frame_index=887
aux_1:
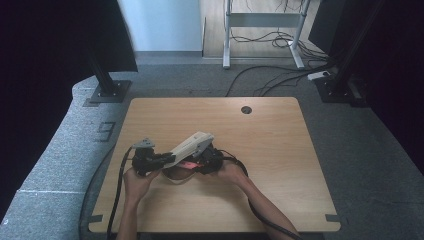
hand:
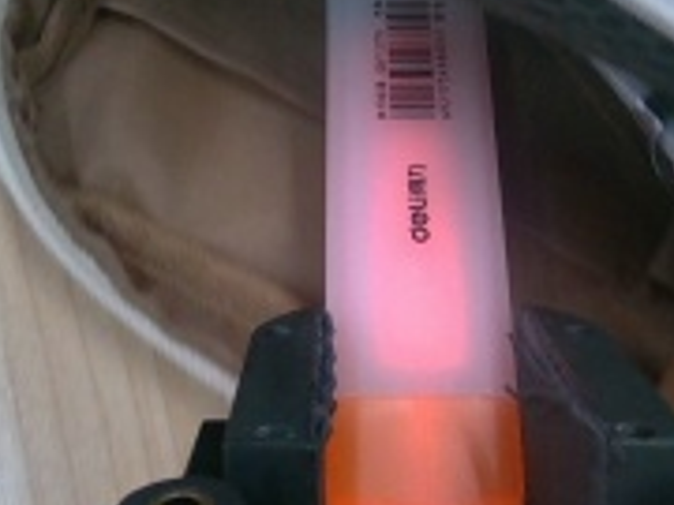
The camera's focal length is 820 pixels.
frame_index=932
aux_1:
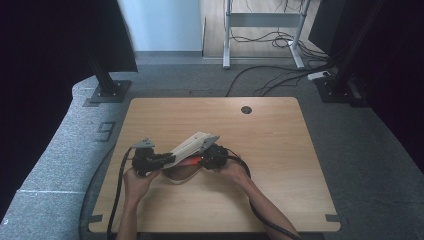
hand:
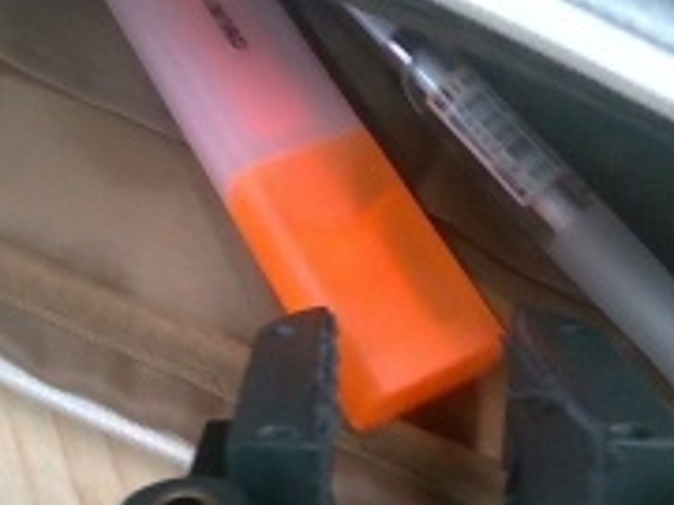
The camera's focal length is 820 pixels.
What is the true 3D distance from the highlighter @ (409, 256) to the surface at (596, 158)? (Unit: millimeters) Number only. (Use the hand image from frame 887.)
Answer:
64
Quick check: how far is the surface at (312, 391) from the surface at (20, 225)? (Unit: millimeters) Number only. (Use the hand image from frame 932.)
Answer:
81
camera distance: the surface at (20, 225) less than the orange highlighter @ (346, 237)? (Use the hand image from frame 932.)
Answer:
no
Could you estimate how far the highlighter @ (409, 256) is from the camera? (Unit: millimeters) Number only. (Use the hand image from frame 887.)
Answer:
99
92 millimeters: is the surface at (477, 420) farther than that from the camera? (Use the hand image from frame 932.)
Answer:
yes
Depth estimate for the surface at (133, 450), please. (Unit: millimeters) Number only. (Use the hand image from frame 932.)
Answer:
126
